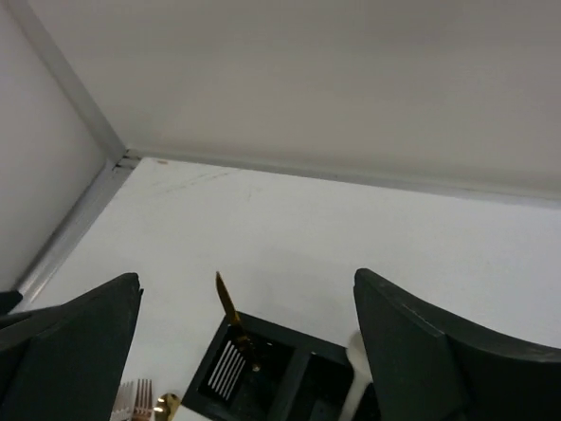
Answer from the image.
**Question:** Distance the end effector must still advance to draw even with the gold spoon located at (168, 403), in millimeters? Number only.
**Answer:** 54

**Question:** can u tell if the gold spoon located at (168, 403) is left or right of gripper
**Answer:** left

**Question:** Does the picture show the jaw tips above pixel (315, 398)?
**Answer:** yes

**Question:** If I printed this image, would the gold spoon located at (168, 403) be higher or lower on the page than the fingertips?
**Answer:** lower

